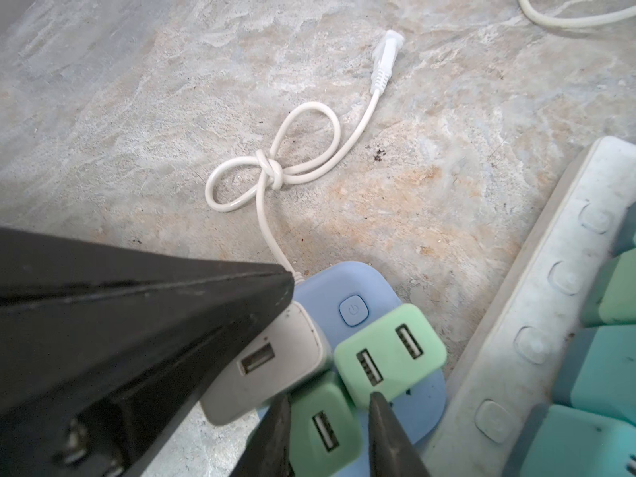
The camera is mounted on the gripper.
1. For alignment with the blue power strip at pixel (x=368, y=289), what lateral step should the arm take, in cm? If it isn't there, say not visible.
right 2.0
